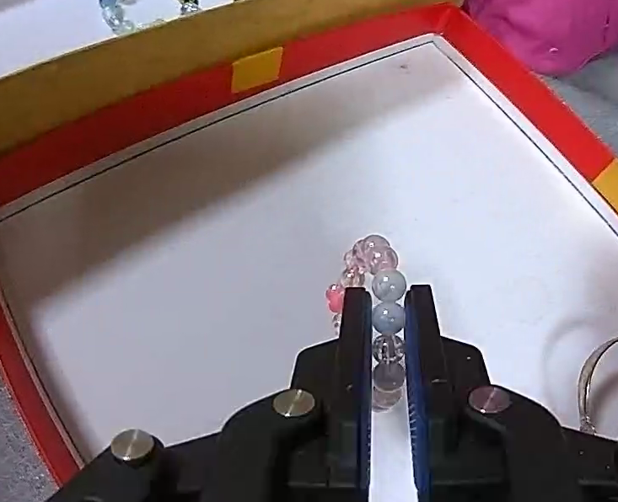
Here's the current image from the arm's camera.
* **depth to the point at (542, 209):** 233 millimeters
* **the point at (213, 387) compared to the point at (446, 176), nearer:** The point at (213, 387)
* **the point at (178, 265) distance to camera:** 186 millimeters
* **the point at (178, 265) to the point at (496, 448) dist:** 138 millimeters
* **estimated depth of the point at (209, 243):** 192 millimeters
